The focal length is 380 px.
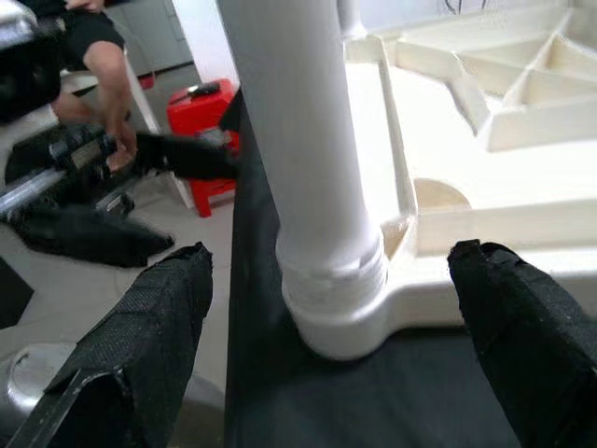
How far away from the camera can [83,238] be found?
157 mm

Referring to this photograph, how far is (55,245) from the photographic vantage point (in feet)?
0.536

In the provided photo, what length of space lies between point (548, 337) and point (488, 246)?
31mm

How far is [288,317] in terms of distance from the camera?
0.646ft

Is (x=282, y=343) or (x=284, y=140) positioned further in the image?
(x=282, y=343)

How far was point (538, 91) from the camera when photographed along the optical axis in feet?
0.978

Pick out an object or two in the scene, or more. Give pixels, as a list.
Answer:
- red stool (201, 112)
- person (93, 66)

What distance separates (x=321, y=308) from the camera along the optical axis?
0.546 ft

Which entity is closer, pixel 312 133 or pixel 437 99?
pixel 312 133

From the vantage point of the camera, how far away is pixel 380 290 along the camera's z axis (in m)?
0.171

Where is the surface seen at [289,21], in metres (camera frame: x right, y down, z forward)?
(-0.002, -0.056, 0.105)

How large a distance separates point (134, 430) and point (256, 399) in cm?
11.3

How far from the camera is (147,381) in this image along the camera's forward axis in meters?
0.065

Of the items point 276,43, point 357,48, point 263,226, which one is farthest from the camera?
point 357,48

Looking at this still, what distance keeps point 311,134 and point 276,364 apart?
0.110 meters

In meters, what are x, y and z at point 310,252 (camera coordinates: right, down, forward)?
(0.005, 0.013, 0.157)

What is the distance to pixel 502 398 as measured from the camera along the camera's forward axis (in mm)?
76

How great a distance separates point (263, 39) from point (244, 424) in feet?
0.488
